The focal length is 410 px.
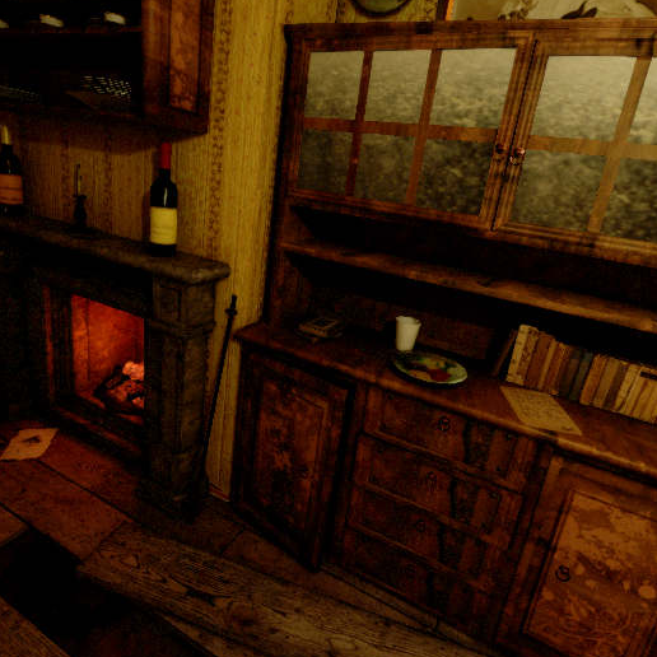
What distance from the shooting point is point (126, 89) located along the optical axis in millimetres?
1532

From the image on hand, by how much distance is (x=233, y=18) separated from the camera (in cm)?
151

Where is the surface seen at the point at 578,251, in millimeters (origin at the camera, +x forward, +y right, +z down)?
(1290, 825, -256)

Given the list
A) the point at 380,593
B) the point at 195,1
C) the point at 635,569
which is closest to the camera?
the point at 635,569

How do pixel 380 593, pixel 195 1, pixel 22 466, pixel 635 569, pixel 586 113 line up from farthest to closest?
pixel 22 466 → pixel 380 593 → pixel 195 1 → pixel 635 569 → pixel 586 113

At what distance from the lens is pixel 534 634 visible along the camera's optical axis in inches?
61.7

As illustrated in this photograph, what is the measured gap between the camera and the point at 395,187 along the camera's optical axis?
147cm

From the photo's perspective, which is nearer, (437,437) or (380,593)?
(437,437)

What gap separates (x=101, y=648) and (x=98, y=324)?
1.76 metres

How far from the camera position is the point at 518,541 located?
150cm

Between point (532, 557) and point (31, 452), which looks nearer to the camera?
point (532, 557)

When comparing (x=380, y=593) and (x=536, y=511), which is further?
(x=380, y=593)

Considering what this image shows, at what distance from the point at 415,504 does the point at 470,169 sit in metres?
1.27

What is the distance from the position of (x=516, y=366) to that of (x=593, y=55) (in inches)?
43.3

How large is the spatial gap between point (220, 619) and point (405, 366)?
116 cm

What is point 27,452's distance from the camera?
2356 millimetres

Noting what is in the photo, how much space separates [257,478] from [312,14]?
2.10m

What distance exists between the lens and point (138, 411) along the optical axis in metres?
2.54

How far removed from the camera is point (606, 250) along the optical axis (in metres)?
1.25

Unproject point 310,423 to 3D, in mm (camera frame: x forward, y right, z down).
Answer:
(1711, -71, 382)

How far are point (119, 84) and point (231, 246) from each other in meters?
0.73

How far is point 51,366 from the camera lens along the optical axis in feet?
8.42

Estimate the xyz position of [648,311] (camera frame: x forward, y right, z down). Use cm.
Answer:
(143, 116, -7)
